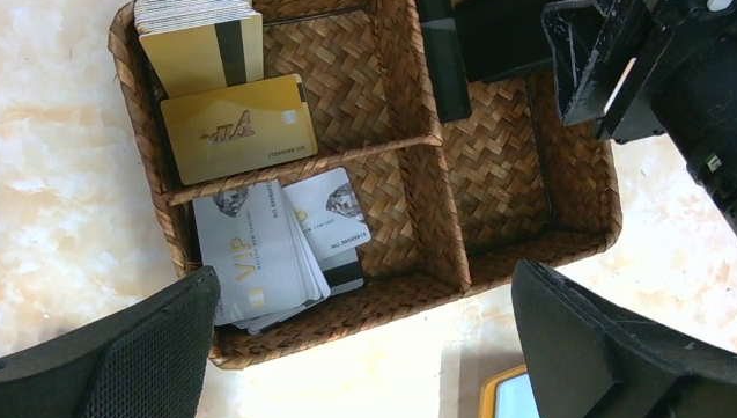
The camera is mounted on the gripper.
### Which is the more distant of the point at x=538, y=34 and the point at x=387, y=161?
The point at x=387, y=161

### How far is the point at x=672, y=127 from where the picture was taken? Give it in inches. No need to be exact. Spell it out.
Eight inches

### How far from the camera would you say the point at x=553, y=166 is? Give it in inches. No need to be exact. Spell it out.
Fourteen inches

### Quick one: depth of the point at x=668, y=332? Give it in inches. No need to be exact. Spell it out.
Four inches

### What's the distance between the point at x=293, y=87 and the point at x=672, y=127? Give it in inches. No need to be exact. Spell it out.
Nine inches

### If you measured straight from the point at x=553, y=166 to the point at x=736, y=395 with a ruler, what would you get? Give it in inches. No need to be exact. Spell it out.
Thirteen inches

### I want to know how far the point at x=293, y=87 is from the camera. Give it in inches. No need to be exact. Spell it out.
Thirteen inches

